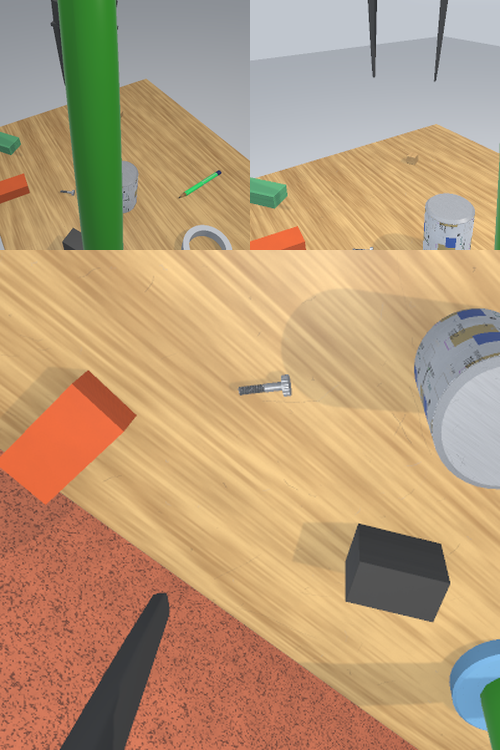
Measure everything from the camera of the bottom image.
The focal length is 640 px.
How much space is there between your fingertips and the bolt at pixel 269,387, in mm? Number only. 292
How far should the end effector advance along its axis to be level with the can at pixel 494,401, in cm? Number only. 18.3
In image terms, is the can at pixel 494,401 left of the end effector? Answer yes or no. no
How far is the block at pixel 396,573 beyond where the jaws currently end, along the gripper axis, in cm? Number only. 24.6
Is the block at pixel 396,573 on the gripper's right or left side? right
